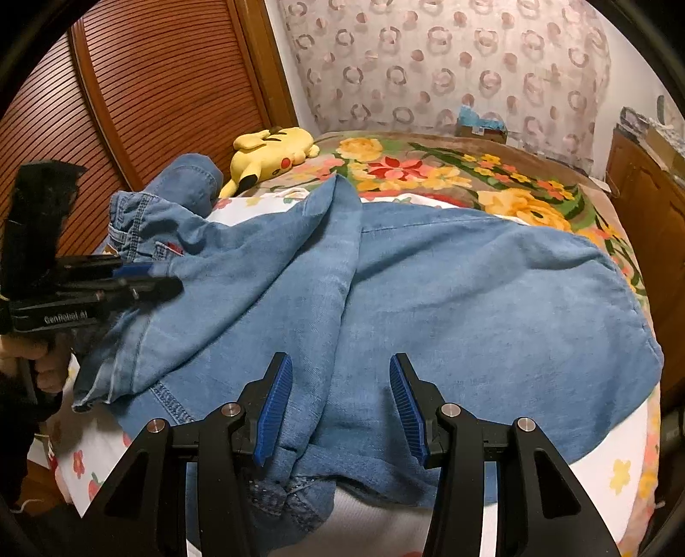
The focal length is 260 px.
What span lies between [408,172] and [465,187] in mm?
191

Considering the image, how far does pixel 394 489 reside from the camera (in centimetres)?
9.8

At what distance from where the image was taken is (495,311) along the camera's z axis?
0.17 m

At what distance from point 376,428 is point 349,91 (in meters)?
2.04

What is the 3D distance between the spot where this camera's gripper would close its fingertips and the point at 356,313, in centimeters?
5.7

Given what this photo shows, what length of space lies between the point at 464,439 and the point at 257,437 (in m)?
0.06

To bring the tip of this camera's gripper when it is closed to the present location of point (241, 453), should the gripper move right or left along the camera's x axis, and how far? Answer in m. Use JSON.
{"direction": "left", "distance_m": 0.029}

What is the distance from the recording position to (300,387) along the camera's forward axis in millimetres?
132

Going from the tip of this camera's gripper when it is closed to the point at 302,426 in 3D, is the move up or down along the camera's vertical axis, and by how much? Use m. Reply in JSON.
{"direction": "down", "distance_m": 0.024}

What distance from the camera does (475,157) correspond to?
2.617 feet

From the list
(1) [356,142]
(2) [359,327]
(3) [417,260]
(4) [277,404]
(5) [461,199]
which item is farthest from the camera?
(1) [356,142]

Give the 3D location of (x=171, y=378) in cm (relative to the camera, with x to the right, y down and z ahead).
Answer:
(-11.1, 5.4, 14.9)

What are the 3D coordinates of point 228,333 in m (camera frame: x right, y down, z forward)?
(-0.074, 0.025, 0.171)

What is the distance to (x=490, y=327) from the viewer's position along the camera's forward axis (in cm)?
15.7

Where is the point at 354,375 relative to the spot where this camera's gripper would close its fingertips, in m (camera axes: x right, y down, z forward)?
(0.008, 0.008, 0.019)

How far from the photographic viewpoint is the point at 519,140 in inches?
46.07

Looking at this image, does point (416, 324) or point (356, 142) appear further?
point (356, 142)

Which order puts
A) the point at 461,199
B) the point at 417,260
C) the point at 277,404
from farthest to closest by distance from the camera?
the point at 461,199 > the point at 417,260 > the point at 277,404

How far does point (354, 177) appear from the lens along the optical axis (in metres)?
0.79

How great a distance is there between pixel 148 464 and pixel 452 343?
6.38 inches

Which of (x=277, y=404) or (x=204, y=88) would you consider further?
(x=204, y=88)

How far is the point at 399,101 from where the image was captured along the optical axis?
1.41 meters

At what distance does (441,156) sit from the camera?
2.722 ft

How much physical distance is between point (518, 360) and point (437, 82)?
177.9 cm

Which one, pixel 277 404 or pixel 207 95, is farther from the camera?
pixel 207 95

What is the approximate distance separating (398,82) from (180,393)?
6.232 feet

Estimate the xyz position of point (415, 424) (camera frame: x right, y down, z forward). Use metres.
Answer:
(0.025, 0.041, 0.078)
